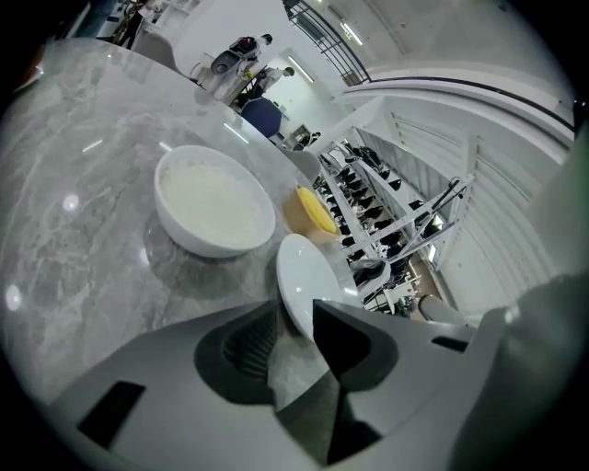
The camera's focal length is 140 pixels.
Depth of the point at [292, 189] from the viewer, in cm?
about 37.1 centimeters
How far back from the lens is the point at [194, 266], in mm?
about 94 millimeters
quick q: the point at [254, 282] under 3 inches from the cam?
nope
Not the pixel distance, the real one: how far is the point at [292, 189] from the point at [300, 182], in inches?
about 5.3 inches
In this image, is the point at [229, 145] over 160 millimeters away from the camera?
yep
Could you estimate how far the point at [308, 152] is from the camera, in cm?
about 107.4 centimeters
